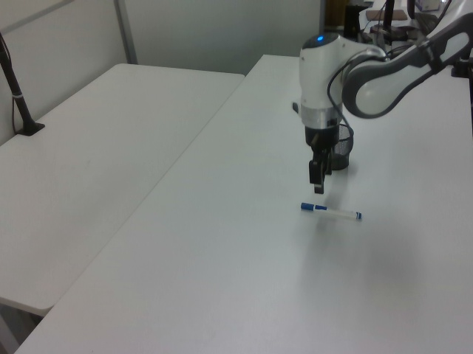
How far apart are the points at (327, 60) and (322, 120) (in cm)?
12.8
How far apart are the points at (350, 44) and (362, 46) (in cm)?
2.6
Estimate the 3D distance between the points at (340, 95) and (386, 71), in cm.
14.4
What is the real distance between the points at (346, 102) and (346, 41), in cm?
12.8
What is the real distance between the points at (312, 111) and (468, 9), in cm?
32.2
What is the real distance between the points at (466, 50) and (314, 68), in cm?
26.3
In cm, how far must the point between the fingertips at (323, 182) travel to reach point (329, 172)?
3.9
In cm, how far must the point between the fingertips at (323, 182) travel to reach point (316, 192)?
5.1
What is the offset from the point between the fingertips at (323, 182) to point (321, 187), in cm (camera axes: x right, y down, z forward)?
-1.5, 1.1, -4.9
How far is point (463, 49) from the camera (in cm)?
76.9
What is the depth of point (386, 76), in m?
0.79
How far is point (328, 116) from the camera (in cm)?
92.5
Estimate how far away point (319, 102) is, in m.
0.91
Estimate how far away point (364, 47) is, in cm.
87.5
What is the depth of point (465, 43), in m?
0.76
